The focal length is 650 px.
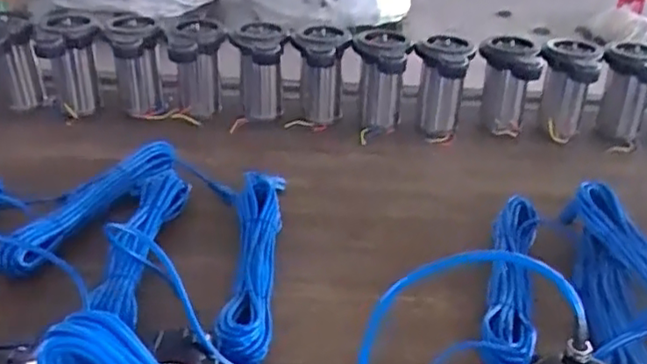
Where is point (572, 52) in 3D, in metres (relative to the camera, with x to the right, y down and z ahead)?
(0.478, -0.249, 1.227)

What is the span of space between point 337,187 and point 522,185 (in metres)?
0.333

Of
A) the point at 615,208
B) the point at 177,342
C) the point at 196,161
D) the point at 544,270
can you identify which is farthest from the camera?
the point at 196,161

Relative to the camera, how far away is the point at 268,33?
1196 millimetres

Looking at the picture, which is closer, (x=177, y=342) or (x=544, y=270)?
(x=544, y=270)

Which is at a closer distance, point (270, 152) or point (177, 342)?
point (177, 342)

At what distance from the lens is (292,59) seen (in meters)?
1.297

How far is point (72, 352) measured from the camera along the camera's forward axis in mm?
584

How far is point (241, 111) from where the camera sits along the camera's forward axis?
4.276ft

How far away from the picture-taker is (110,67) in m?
1.352

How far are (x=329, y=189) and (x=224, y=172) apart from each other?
212 mm

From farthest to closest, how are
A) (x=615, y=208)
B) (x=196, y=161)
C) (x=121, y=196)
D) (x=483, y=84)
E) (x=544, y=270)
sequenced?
1. (x=483, y=84)
2. (x=196, y=161)
3. (x=121, y=196)
4. (x=615, y=208)
5. (x=544, y=270)

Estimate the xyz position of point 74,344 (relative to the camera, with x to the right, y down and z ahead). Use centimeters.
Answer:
(-22.2, 14.5, 58.8)

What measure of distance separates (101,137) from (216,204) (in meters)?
0.340

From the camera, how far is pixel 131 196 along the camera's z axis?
1032 millimetres

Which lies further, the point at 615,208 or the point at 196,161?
the point at 196,161

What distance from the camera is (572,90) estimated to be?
1278 millimetres

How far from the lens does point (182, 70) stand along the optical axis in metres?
1.267

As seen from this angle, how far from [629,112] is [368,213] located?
2.068ft

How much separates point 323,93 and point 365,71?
93 millimetres

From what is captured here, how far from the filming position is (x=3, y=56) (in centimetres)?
121.8

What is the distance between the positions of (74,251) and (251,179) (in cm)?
28.8

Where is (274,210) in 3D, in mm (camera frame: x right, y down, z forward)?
(-75, 43, 1011)
